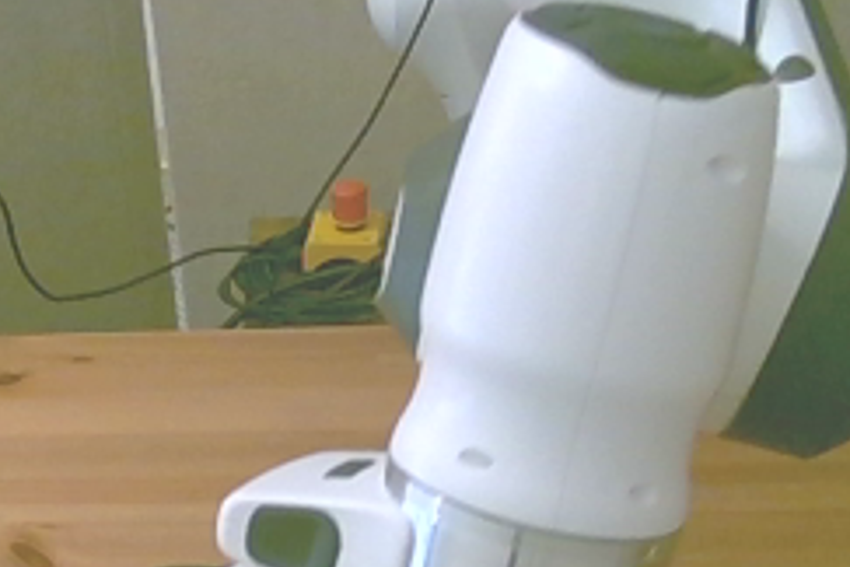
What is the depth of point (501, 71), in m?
0.368
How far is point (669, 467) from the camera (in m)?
0.372
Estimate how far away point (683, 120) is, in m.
0.336
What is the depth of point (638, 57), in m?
0.342
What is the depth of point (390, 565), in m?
0.385
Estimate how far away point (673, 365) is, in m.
0.351
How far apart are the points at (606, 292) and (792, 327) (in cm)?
11.2
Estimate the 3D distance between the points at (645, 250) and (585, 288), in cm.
1.7
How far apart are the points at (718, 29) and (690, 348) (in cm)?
24.5
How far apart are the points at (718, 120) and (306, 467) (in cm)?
17.4
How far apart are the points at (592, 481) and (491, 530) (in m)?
0.030
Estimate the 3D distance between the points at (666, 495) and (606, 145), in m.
0.098
